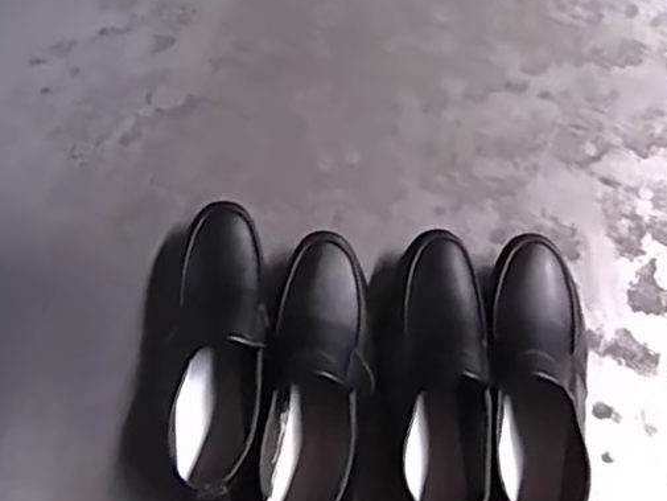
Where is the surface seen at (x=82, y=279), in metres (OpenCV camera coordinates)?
(-0.254, 0.029, 0.804)

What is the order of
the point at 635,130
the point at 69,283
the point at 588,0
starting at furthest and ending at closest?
1. the point at 588,0
2. the point at 635,130
3. the point at 69,283

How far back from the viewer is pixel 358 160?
34.82 inches

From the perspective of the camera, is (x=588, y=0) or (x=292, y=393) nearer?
(x=292, y=393)

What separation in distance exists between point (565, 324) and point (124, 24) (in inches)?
24.58

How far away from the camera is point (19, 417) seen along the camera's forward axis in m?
0.736

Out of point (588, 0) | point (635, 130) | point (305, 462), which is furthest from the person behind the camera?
point (588, 0)

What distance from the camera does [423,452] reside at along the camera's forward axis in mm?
716

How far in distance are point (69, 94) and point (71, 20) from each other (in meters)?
0.112

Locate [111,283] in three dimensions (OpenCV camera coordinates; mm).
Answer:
(-223, 33, 800)

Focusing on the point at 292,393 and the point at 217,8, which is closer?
the point at 292,393

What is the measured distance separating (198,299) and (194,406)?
96 millimetres

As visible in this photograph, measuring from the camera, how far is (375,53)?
0.958m

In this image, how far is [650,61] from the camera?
3.215 ft

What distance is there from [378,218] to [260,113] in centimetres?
18.8

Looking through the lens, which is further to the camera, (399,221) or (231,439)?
(399,221)

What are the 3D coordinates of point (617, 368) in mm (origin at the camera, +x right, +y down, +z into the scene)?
(277, 114, 792)

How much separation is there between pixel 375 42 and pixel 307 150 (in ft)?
0.595

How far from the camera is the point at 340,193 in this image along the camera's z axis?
2.831ft

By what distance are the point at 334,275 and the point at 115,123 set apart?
12.85 inches

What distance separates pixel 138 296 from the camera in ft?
2.615

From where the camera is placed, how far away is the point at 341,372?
2.286ft

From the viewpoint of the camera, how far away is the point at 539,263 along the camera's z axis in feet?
2.599
